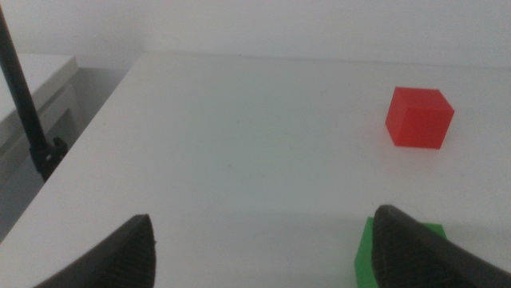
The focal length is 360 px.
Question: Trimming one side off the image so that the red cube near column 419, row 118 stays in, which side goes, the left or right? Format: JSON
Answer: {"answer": "left"}

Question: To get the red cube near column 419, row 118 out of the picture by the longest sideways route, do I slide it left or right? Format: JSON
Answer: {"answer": "left"}

